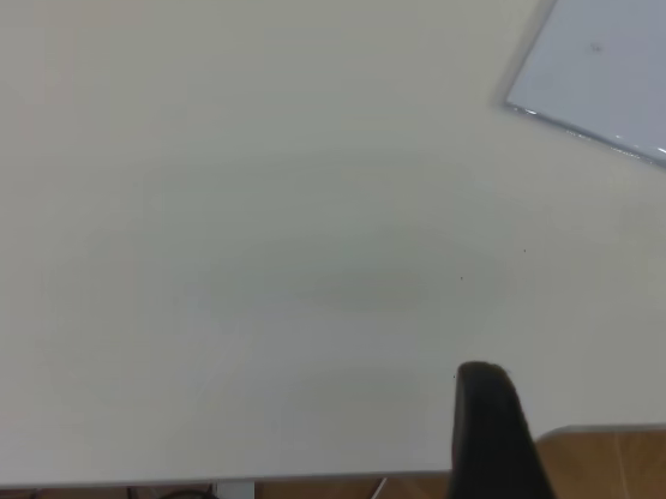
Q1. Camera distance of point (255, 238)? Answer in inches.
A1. around 20.4 inches

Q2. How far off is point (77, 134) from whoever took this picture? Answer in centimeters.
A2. around 56.0 centimeters

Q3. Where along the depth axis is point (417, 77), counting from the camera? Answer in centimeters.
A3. around 57.6 centimeters

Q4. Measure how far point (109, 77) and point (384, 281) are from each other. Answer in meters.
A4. around 0.275 meters

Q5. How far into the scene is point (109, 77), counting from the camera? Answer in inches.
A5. around 23.0 inches

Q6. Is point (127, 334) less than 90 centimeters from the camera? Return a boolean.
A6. true

